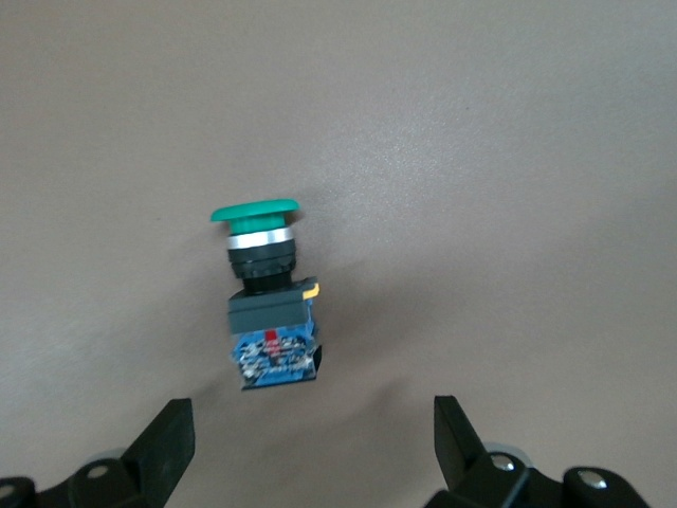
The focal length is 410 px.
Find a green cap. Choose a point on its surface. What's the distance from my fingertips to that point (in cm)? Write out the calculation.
Where the fingertips would meet: pixel (314, 404), depth ≈ 16.4 cm
Green cap: pixel (261, 216), depth ≈ 17.9 cm
Ahead = object depth - fingertip depth = 17.9 - 16.4 = 1.5 cm
Right of the fingertips ≈ -2.4 cm
Down from the fingertips ≈ -7.7 cm
Straight-line distance = √(ahead² + right² + down²) = √(1.5² + (-2.4)² + (-7.7)²) = 8.2 cm
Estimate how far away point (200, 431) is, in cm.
20.2
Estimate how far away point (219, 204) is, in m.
0.20
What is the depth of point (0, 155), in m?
0.20
